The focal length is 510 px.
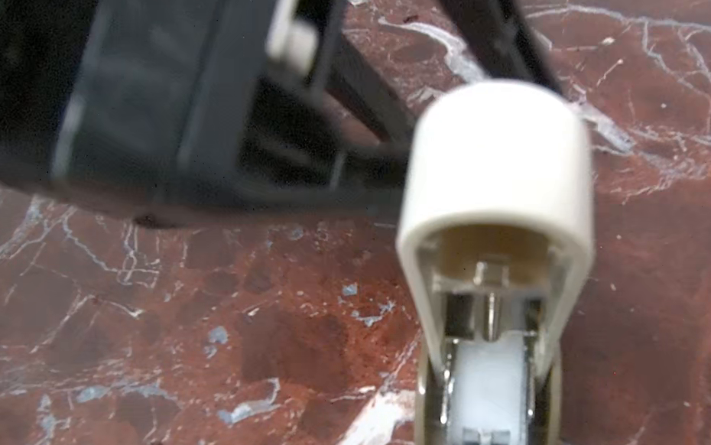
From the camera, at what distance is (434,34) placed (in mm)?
220

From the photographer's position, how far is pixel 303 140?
0.067m

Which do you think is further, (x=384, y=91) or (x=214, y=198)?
(x=384, y=91)

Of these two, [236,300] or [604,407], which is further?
[236,300]

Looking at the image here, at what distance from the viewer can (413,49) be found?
217mm

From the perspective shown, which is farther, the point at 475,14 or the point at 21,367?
the point at 21,367

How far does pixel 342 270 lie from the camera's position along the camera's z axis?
0.154 metres

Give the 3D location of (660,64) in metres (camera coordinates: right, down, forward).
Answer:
(0.107, -0.052, 0.171)

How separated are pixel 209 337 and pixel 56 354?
0.151 ft

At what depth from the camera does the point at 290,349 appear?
142 millimetres

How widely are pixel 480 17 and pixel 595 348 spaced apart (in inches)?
2.91

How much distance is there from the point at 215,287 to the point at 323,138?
0.107 meters

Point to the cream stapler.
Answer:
[496, 155]

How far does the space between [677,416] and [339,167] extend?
0.294 feet

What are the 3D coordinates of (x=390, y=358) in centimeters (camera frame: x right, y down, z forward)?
(0.9, 3.3, 13.0)

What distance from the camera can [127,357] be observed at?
157 millimetres

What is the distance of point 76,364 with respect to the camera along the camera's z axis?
0.161m

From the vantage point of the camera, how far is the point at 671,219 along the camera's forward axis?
130 mm
